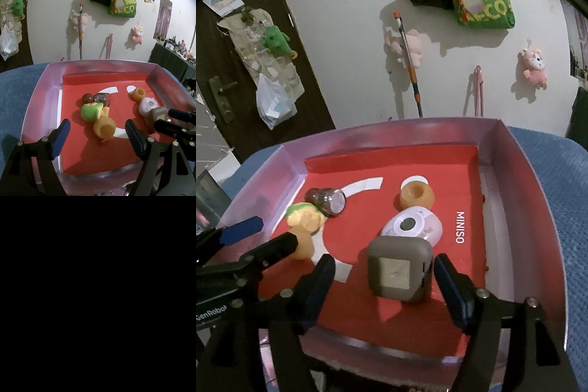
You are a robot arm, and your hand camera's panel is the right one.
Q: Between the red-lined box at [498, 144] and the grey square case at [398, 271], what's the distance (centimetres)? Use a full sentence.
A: distance from the red-lined box at [498, 144] to the grey square case at [398, 271] is roughly 16.6 cm
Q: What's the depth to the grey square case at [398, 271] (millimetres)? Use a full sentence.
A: The grey square case at [398, 271] appears at a camera distance of 120 mm.
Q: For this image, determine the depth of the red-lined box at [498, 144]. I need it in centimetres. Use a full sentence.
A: In camera coordinates, the red-lined box at [498, 144] has a depth of 17.4 cm.
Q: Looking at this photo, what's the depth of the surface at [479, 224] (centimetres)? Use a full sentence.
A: The surface at [479, 224] appears at a camera distance of 16.0 cm.
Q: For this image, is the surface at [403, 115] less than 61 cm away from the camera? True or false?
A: false
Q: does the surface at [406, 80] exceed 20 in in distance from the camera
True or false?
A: true
